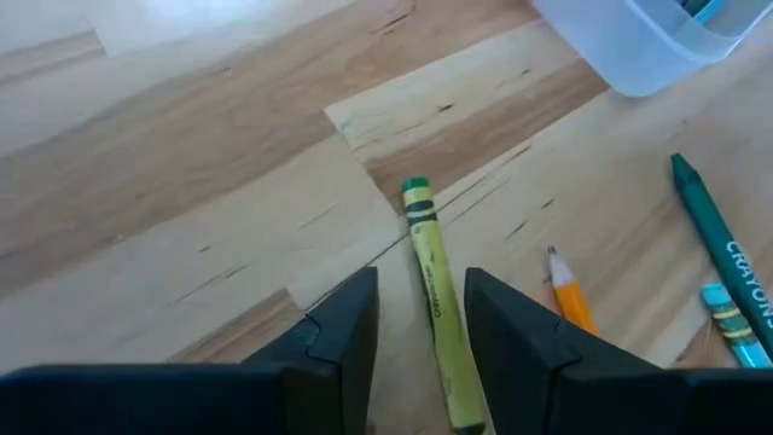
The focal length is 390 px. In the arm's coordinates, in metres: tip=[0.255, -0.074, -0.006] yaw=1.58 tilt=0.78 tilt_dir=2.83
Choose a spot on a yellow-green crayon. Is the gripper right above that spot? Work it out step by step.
Yellow-green crayon: at (435, 303)
Going straight down, the gripper lands at: (425, 289)
Error right in the image: about 0.000 m
Error up in the image: about -0.005 m
Image right, in the arm's axes = (cos(yaw), sin(yaw)) = (cos(1.58), sin(1.58)) = (-0.009, 1.000)
Image up, in the arm's axes = (-sin(yaw), cos(yaw)) = (-1.000, -0.009)
Move = error right * image right + error up * image up = 0.000 * (-0.009, 1.000) + (-0.005) * (-1.000, -0.009) = (0.005, 0.000) m
Target = tip + move = (0.255, -0.074) + (0.005, 0.000) = (0.260, -0.074) m
Length of the move = sqrt(0.005^2 + 0.000^2) = 0.005 m
Lined up (within 0.02 m)? 0.005 < 0.02, so yes
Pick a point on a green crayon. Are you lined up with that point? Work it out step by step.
Green crayon: at (713, 230)
Going straight down, the gripper lands at: (425, 289)
Error right in the image: about 0.097 m
Error up in the image: about 0.022 m
Image right, in the arm's axes = (cos(yaw), sin(yaw)) = (cos(1.58), sin(1.58)) = (-0.009, 1.000)
Image up, in the arm's axes = (-sin(yaw), cos(yaw)) = (-1.000, -0.009)
Move = error right * image right + error up * image up = 0.097 * (-0.009, 1.000) + 0.022 * (-1.000, -0.009) = (-0.023, 0.097) m
Target = tip + move = (0.255, -0.074) + (-0.023, 0.097) = (0.232, 0.023) m
Length of the move = sqrt((-0.023)^2 + 0.097^2) = 0.100 m
Lined up (within 0.02 m)? 0.100 >= 0.02, so no
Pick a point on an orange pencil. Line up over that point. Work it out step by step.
Orange pencil: at (568, 297)
Going straight down, the gripper lands at: (425, 289)
Error right in the image: about 0.040 m
Error up in the image: about -0.002 m
Image right, in the arm's axes = (cos(yaw), sin(yaw)) = (cos(1.58), sin(1.58)) = (-0.009, 1.000)
Image up, in the arm's axes = (-sin(yaw), cos(yaw)) = (-1.000, -0.009)
Move = error right * image right + error up * image up = 0.040 * (-0.009, 1.000) + (-0.002) * (-1.000, -0.009) = (0.002, 0.040) m
Target = tip + move = (0.255, -0.074) + (0.002, 0.040) = (0.257, -0.034) m
Length of the move = sqrt(0.002^2 + 0.040^2) = 0.040 m
Lined up before the move (within 0.02 m)? 0.040 >= 0.02, so no
